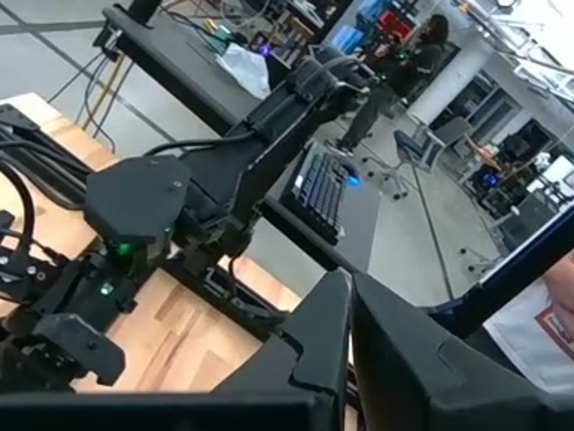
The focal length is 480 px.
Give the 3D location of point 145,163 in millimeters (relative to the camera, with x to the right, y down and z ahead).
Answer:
(-103, -38, 358)

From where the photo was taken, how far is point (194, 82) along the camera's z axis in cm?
100.1

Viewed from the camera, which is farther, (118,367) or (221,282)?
(221,282)

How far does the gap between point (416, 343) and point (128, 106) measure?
9.960ft

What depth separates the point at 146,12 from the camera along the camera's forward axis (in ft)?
3.383

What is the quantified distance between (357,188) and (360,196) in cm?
2.9

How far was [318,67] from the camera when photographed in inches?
19.61

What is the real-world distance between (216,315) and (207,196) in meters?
0.367

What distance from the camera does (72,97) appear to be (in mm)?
2635

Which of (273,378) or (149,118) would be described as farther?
(149,118)

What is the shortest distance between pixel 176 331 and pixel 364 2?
66.8cm

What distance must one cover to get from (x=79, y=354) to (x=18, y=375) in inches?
2.67

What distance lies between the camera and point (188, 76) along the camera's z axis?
1005 mm

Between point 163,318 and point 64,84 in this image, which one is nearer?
point 163,318

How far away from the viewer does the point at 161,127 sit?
294.6 centimetres

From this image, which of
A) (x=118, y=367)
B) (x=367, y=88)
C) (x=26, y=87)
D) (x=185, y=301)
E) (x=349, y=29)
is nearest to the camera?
(x=118, y=367)

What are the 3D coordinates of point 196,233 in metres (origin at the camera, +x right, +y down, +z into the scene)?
(-0.076, 0.015, 0.413)

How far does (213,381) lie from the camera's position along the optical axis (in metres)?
0.658

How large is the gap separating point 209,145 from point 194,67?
0.672m

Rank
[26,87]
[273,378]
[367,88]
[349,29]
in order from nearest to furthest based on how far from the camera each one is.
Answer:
[273,378] → [367,88] → [349,29] → [26,87]

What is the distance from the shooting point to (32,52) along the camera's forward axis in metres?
2.695

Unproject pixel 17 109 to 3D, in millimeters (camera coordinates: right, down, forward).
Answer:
(-429, -169, 779)

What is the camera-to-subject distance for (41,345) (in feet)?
1.107
